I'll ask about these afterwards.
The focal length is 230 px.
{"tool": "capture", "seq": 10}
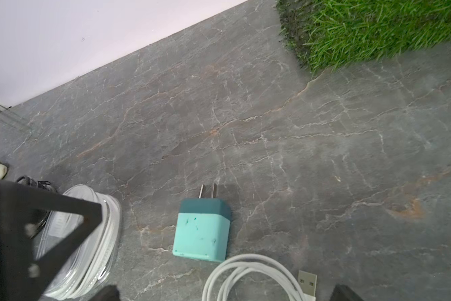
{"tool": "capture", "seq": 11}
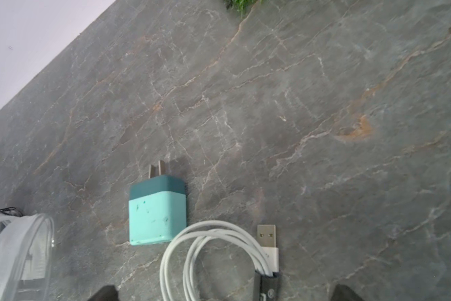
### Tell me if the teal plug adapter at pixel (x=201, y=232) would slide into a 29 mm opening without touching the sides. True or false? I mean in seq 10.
False

